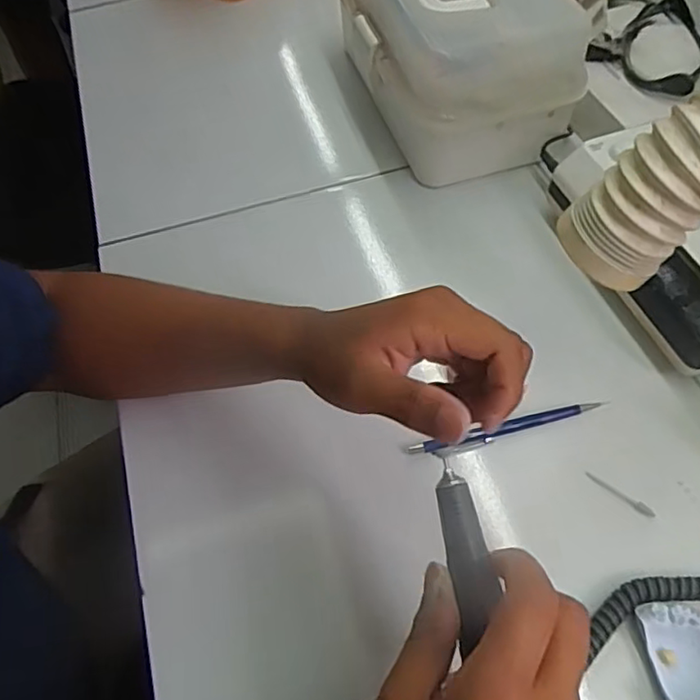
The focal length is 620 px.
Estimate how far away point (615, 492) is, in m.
0.396
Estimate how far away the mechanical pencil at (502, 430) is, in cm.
42.3
